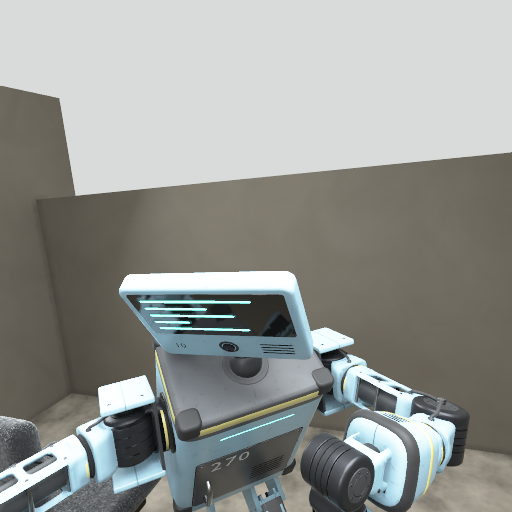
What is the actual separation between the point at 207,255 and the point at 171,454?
1.734 m

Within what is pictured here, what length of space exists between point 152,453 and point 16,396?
250.9cm

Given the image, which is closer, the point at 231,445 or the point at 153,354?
the point at 231,445

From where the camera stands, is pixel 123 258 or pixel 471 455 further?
pixel 123 258

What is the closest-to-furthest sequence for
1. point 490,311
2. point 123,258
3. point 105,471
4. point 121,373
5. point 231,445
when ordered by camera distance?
1. point 105,471
2. point 231,445
3. point 490,311
4. point 123,258
5. point 121,373

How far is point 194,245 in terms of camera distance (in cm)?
257.4

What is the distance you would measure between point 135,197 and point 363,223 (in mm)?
1512

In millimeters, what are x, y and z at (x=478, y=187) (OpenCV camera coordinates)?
(1097, -338, 1936)

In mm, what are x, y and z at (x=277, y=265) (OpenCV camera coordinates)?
(131, 58, 2394)

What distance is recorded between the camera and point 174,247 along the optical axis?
2.631 meters

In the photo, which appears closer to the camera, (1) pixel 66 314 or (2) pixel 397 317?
(2) pixel 397 317

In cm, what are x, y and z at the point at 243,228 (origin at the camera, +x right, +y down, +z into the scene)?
(-7.7, -17.0, 242.6)

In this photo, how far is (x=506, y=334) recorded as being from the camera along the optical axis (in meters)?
2.019

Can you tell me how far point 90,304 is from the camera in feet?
9.841

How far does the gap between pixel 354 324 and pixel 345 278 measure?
27.9cm

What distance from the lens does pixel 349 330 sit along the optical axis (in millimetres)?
2312

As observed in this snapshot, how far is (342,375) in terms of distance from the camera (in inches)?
36.26

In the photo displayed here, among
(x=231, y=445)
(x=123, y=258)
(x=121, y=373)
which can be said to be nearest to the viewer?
(x=231, y=445)

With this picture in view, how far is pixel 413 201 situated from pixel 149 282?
1.746 m

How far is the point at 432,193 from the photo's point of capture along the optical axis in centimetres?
201.4

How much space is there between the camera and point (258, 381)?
0.815 meters

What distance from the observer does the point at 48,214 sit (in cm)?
297.4

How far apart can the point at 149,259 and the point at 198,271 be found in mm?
386
